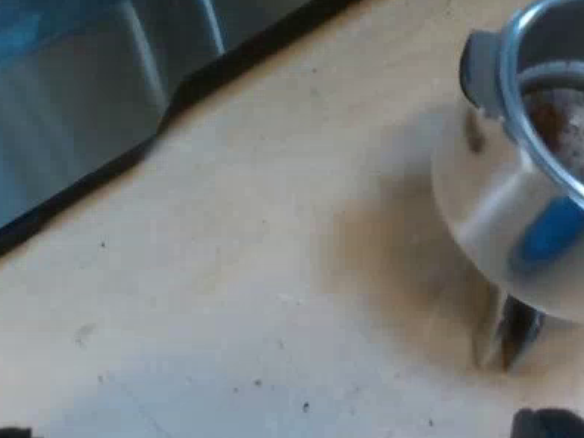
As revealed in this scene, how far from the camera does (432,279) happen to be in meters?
0.217

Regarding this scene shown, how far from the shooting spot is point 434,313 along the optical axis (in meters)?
0.212

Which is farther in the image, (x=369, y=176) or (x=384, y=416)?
(x=369, y=176)

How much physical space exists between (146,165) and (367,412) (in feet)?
0.274

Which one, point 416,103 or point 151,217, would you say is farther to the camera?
point 416,103

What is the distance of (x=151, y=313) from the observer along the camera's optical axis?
20.2cm

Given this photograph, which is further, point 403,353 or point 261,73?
point 261,73

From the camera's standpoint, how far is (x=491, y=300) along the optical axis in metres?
0.208

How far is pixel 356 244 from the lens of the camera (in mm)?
221

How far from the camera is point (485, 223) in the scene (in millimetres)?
169

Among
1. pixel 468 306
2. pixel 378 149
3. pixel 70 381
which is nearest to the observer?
pixel 70 381

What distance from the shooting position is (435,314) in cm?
21.2

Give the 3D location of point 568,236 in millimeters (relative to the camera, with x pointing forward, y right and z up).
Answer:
(157, 47, -3)

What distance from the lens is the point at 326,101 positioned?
0.809 ft

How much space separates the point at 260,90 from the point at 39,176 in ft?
0.249

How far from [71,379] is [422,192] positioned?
0.330 feet

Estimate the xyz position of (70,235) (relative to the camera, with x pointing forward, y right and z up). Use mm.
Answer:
(211, -53, -4)

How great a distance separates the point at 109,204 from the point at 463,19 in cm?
12.1

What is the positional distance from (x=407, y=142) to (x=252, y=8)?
5.6 centimetres

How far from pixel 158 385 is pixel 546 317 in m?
0.093

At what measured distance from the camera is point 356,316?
20.9 centimetres

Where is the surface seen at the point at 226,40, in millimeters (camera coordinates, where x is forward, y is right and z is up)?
(214, -15, 42)

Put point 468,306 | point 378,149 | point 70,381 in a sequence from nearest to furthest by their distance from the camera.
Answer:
point 70,381 → point 468,306 → point 378,149
